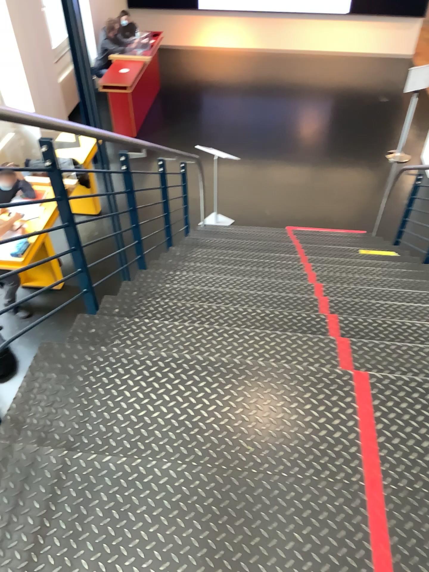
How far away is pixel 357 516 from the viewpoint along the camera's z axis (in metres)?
1.29

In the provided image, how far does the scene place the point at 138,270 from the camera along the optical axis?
320 centimetres

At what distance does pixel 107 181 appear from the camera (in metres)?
2.55

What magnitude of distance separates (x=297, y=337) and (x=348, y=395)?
1.56ft

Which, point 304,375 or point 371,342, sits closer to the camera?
point 304,375

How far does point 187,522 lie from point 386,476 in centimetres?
58

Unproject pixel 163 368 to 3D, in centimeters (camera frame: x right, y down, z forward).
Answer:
(-18, 32, 172)

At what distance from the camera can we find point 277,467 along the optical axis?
4.55ft

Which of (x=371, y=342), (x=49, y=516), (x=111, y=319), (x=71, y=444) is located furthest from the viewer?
(x=111, y=319)

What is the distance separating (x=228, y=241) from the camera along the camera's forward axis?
14.8 ft

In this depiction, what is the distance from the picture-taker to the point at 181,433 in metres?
1.47

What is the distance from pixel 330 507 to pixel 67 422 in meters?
0.82

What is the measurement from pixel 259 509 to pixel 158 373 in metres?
0.59

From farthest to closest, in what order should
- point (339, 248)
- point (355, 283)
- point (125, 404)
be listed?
1. point (339, 248)
2. point (355, 283)
3. point (125, 404)

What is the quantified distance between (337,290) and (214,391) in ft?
4.88

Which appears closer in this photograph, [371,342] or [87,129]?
[87,129]

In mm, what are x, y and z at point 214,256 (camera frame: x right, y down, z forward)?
(7, -181, 3738)

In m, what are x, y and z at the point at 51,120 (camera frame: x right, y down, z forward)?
(-0.53, -0.52, 1.55)

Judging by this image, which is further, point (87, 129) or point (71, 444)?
point (87, 129)

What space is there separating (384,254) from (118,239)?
2.59m

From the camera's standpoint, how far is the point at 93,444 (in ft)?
4.72

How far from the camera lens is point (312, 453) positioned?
4.64ft

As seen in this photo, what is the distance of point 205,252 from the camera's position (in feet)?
12.8
